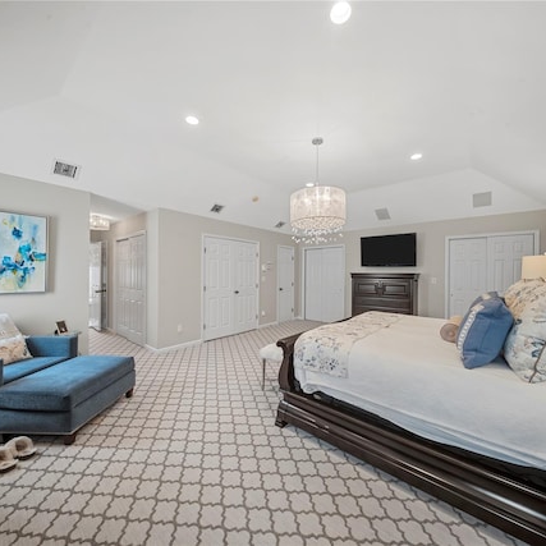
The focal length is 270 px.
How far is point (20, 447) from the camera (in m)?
1.817
